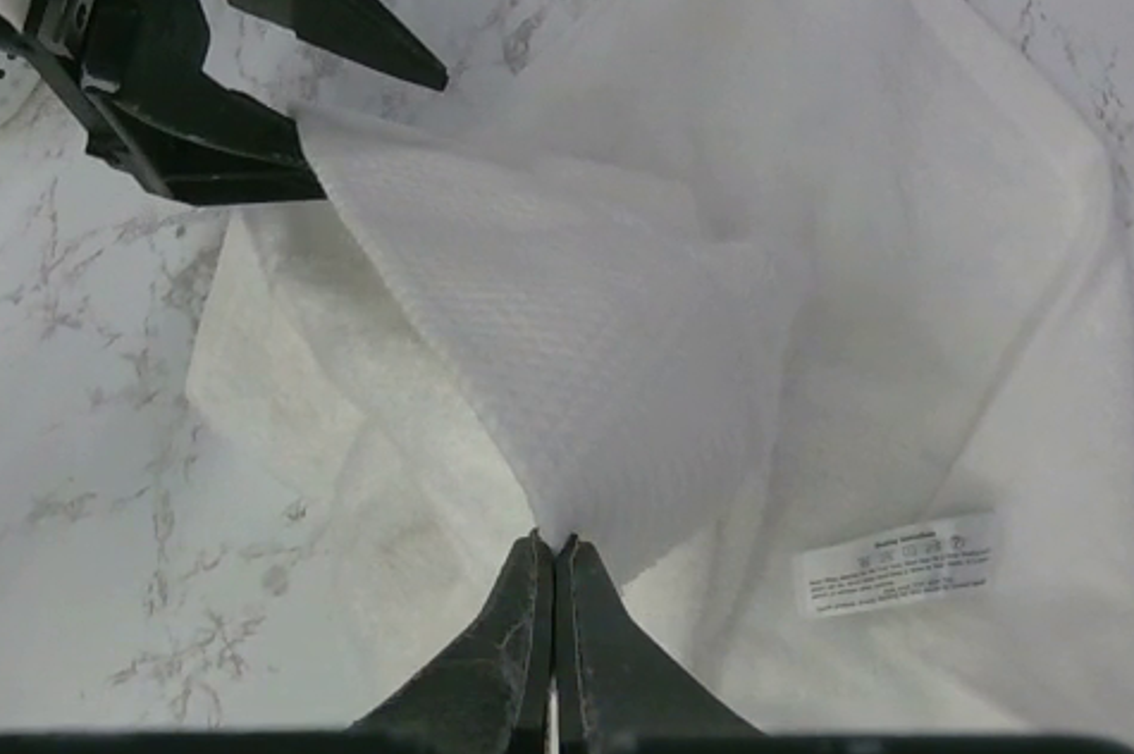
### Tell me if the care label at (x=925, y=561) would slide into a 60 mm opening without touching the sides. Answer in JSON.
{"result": true}

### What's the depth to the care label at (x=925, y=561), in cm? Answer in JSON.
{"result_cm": 33.8}

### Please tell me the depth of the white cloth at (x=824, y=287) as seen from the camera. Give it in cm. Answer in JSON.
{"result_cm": 36.5}

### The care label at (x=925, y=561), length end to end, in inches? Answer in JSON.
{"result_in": 2.8}

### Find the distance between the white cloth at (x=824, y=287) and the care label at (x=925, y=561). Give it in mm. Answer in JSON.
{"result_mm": 111}

